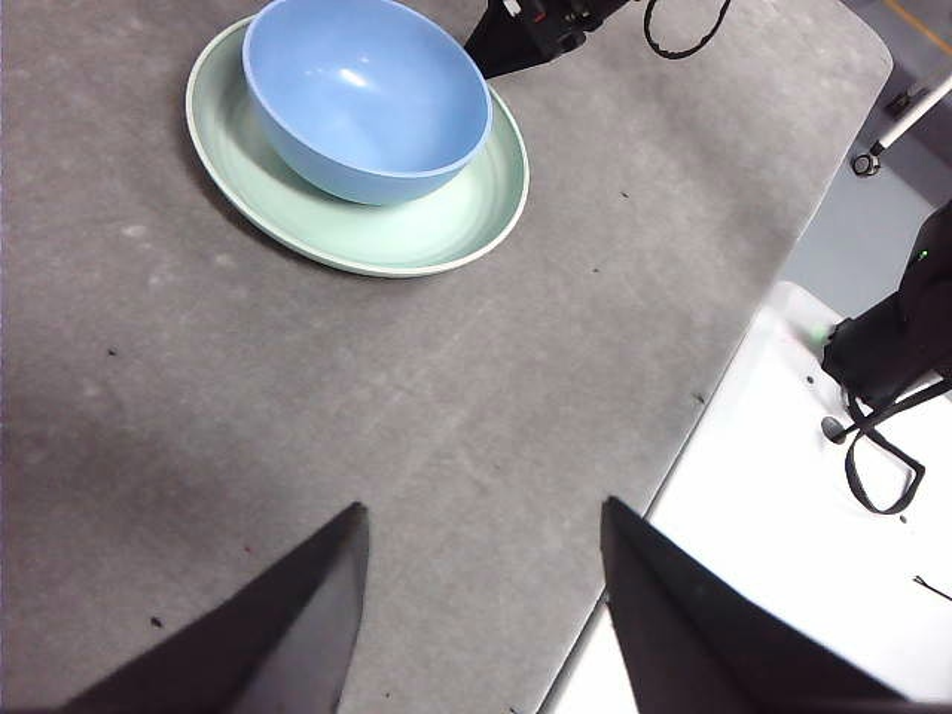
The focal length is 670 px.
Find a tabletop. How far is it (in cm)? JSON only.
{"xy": [374, 415], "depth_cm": 34.5}
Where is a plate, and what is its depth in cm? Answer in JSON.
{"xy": [446, 225], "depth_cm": 41.5}
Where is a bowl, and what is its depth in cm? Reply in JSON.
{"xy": [368, 97], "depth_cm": 43.0}
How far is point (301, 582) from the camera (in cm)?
9.1
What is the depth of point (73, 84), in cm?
36.8
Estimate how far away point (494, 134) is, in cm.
44.8
